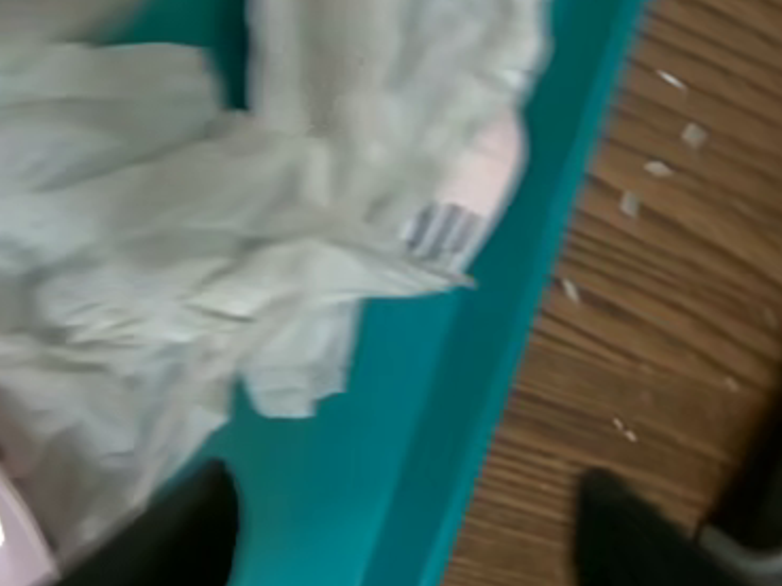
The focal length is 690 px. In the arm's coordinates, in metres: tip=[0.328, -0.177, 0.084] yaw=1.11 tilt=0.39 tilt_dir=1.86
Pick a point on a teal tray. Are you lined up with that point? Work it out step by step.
Teal tray: at (355, 478)
Spot straight below the gripper: (319, 341)
Gap right in the picture: about 0.012 m
Gap up in the picture: about -0.049 m
Picture right, in the arm's axes = (cos(yaw), sin(yaw)) = (cos(1.11), sin(1.11)) = (0.445, 0.896)
Picture up, in the arm's axes = (-sin(yaw), cos(yaw)) = (-0.896, 0.445)
Move = gap right * picture right + gap up * picture up = 0.012 * (0.445, 0.896) + (-0.049) * (-0.896, 0.445) = (0.049, -0.011) m
Target = tip + move = (0.328, -0.177) + (0.049, -0.011) = (0.377, -0.188) m
Length of the move = sqrt(0.049^2 + (-0.011)^2) = 0.050 m
Lined up (within 0.02 m)? 0.050 >= 0.02, so no
